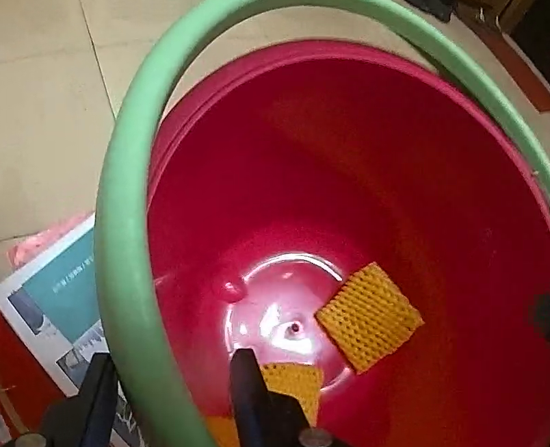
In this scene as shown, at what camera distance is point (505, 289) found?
0.216 m

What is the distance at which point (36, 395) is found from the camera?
1.014 feet

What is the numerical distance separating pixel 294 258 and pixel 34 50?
3.164 feet

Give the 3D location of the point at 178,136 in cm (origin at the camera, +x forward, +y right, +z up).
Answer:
(15.6, -3.6, 3.4)

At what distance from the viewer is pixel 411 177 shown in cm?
23.5

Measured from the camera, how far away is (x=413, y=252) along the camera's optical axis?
9.61 inches

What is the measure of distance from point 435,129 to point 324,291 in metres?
0.112

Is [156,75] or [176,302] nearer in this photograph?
[156,75]

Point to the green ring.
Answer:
(115,240)

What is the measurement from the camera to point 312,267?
0.781 ft

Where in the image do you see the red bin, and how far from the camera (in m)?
(362, 185), 0.237 m

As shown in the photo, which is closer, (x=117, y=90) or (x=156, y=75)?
(x=156, y=75)

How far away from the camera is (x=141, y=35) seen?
3.249ft

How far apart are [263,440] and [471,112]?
20.5 cm

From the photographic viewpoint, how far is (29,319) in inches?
13.22

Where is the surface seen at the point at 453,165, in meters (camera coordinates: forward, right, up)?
(0.228, 0.105, 0.034)

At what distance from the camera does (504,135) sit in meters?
0.219

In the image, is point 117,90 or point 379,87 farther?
point 117,90

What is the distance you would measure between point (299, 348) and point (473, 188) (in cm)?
13.6
